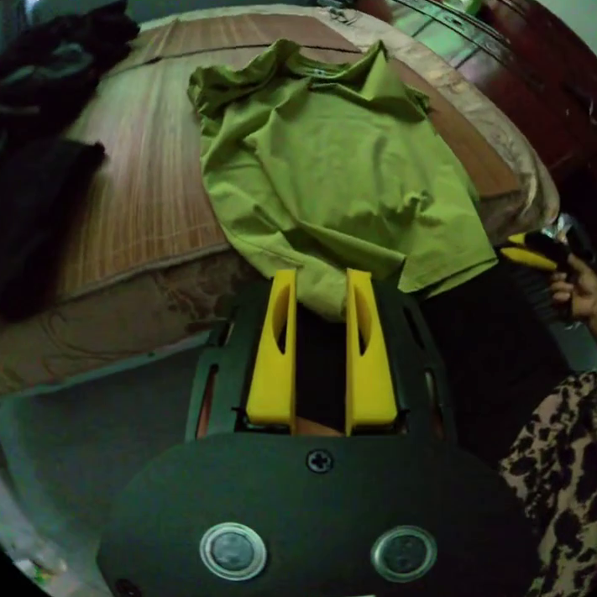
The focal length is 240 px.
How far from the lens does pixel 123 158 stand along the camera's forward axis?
0.393 m

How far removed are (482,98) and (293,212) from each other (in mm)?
1169

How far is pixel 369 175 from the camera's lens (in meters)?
0.443

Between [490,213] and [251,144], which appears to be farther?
[490,213]

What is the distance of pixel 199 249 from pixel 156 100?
1.804 ft

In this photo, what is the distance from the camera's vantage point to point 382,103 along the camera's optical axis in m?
0.500

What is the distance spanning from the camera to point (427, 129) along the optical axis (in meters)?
0.515

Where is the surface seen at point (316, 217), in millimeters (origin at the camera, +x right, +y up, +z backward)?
(31, 144, -400)

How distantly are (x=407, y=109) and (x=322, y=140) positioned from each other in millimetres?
335

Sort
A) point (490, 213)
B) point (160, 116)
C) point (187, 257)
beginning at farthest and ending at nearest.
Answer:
1. point (490, 213)
2. point (160, 116)
3. point (187, 257)

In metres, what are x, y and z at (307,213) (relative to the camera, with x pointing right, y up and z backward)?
(0.015, 0.150, -0.398)

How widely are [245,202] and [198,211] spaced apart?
0.090 m

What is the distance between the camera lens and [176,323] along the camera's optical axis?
0.420m

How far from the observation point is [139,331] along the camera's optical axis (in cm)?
40.0

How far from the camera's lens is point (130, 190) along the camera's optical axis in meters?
0.375

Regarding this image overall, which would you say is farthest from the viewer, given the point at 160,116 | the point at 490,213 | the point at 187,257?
the point at 490,213

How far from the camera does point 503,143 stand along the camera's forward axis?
0.582 metres

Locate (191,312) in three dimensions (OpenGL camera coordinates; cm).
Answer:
(-19.8, -2.8, -41.2)

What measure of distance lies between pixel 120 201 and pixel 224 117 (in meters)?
0.295

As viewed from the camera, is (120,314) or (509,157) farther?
(509,157)

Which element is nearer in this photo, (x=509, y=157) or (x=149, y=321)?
(x=149, y=321)

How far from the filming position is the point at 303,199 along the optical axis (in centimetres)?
40.4

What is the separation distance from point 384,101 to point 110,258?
30.40 inches
